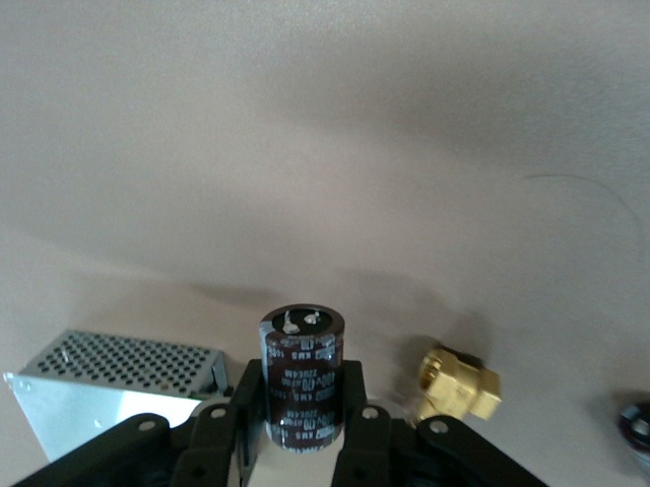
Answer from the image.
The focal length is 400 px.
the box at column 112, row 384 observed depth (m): 0.213
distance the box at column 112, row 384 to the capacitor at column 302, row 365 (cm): 14.0
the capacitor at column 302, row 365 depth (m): 0.132
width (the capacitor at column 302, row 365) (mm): 28
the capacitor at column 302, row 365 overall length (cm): 5.3
